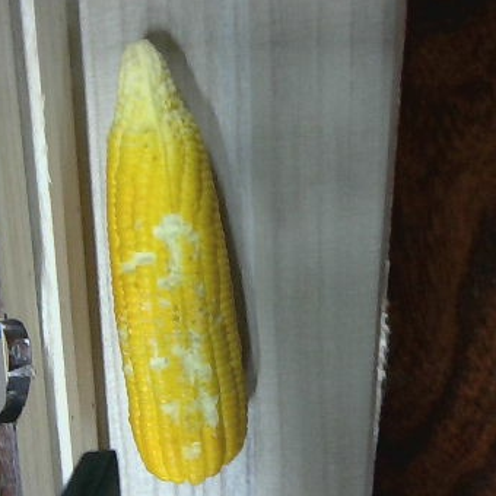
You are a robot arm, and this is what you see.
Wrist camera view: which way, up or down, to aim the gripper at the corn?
Up
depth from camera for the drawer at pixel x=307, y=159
28.8 centimeters
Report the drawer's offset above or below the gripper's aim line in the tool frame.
6.8 centimeters up
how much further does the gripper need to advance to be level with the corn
9.2 centimeters
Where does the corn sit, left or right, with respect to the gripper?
Left
